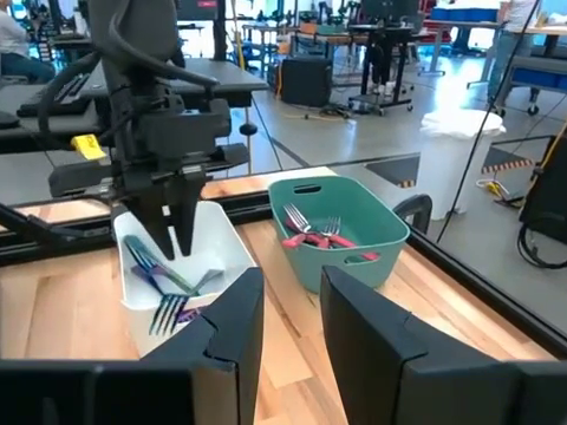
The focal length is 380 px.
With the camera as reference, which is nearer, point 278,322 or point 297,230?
point 278,322

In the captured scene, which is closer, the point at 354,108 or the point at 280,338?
the point at 280,338

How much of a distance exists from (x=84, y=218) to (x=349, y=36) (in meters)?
4.695

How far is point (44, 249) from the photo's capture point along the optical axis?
520mm

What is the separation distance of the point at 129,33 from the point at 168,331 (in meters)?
0.263

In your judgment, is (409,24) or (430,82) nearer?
(409,24)

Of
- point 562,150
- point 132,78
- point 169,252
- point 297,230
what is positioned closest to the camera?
point 132,78

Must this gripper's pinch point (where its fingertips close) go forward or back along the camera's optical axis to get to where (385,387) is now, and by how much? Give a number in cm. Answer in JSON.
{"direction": "back", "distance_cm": 4.4}

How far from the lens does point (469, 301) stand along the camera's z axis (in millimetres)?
493

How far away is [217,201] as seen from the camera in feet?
2.199

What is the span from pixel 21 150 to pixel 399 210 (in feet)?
2.792

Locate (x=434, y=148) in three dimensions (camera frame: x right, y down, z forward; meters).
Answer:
(0.868, -0.372, 2.274)

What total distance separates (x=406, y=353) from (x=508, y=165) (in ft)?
12.224

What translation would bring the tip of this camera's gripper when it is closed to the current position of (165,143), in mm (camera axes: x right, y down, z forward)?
(-95, -73, 182)

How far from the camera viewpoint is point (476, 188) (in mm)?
2874

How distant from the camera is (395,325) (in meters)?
0.071

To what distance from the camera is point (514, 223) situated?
7.942 feet

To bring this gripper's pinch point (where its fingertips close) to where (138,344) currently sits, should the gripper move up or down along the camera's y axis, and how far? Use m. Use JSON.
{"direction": "down", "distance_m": 0.115}

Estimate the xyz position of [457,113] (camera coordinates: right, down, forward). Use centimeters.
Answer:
(102.3, -58.1, 232.1)

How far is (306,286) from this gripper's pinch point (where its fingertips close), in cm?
39.4

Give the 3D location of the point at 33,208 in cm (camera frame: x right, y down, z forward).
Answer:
(-43.5, -0.7, 63.5)

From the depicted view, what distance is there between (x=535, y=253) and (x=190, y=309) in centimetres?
222.1

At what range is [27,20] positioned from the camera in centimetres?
359.0

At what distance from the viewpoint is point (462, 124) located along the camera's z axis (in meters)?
2.144

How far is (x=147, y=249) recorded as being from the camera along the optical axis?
0.498m

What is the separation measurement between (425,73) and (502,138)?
2.428m

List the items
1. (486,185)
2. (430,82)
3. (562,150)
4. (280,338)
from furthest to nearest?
(430,82) > (486,185) > (562,150) > (280,338)
